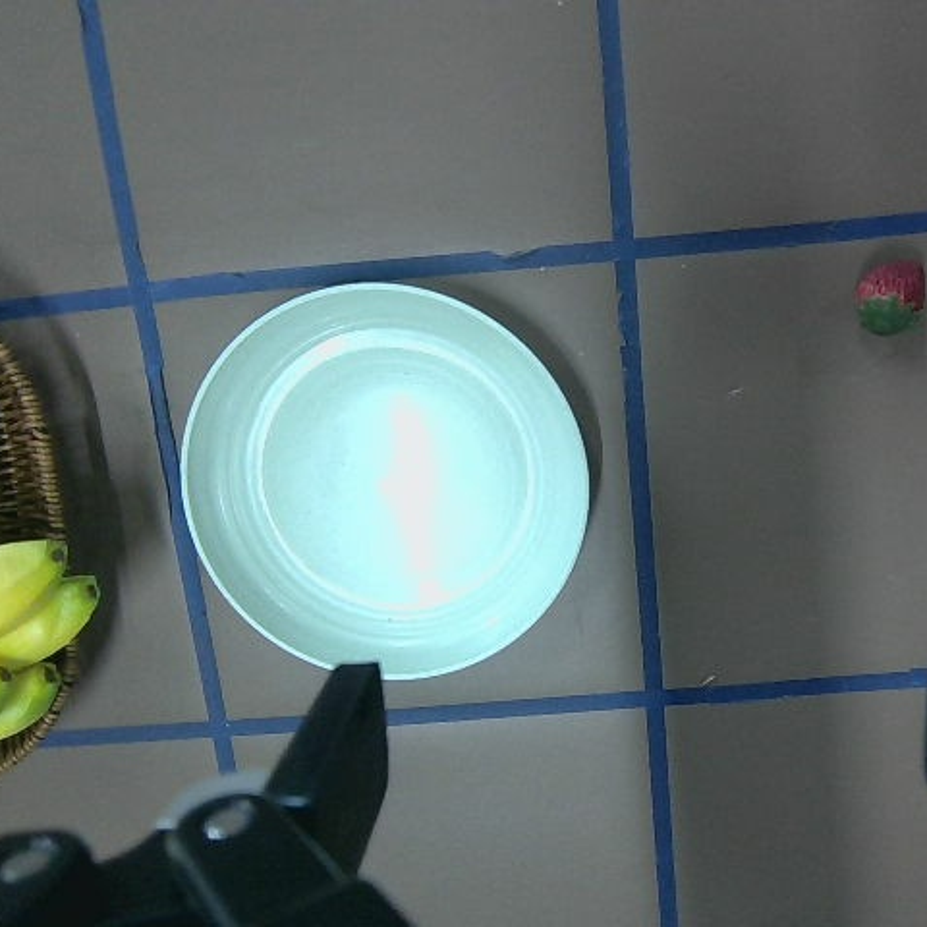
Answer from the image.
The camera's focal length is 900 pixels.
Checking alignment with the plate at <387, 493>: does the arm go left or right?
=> left
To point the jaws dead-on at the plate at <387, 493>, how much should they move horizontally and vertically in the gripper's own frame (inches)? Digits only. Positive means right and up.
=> -4.7, -1.6
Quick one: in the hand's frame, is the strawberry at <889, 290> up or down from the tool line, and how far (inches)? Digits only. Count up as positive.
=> 2.4
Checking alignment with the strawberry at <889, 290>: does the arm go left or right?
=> right
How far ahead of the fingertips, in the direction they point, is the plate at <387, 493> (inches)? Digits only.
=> 11.5
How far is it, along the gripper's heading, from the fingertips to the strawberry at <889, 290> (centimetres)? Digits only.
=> 27.6
